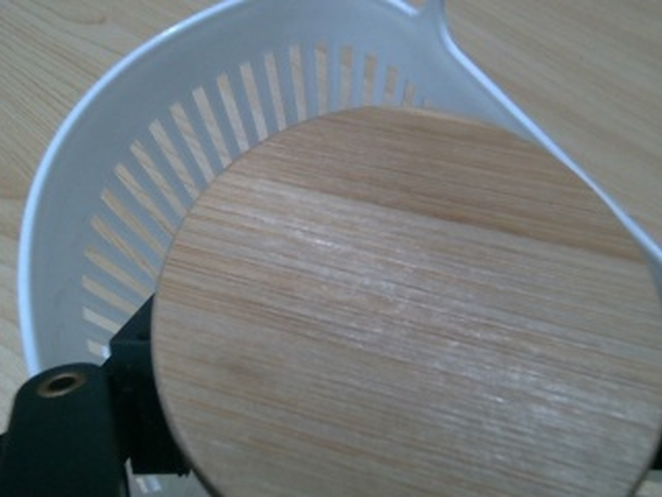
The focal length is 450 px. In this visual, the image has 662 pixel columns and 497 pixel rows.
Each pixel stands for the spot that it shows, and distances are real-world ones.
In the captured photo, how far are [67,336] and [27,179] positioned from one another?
0.537 ft

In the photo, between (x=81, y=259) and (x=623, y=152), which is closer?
(x=81, y=259)

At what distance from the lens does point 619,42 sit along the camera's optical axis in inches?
9.87

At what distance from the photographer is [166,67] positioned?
0.117 metres

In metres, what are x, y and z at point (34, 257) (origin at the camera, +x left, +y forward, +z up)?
(0.059, 0.090, -0.002)

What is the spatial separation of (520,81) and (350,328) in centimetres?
22.6

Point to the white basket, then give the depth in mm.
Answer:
(243, 94), 141 mm

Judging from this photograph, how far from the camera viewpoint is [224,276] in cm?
6.7

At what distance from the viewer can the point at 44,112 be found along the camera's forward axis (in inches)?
9.20

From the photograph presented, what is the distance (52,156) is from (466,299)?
9.1 centimetres

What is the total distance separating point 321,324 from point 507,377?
0.086 ft

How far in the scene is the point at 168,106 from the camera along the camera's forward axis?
0.126 metres

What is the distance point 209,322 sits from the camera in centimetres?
6.4

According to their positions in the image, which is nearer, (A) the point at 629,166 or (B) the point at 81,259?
(B) the point at 81,259

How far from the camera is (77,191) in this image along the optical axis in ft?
0.350

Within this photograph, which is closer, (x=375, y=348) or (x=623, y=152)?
(x=375, y=348)

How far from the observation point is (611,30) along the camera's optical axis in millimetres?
255

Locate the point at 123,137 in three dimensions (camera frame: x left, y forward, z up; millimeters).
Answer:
(54, 117, 29)

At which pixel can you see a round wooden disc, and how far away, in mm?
(408, 311), 64 mm
